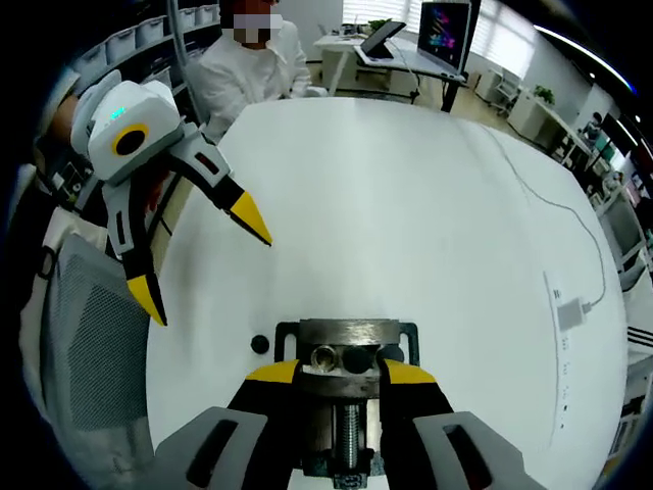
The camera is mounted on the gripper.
Guess how far the surface at (430, 325) is from the lens.

203 millimetres

Pick the nearer of the dark stopper at (357, 360) and the surface at (170, 319). It may not be in the frame, in which case answer 'missing'.

the dark stopper at (357, 360)

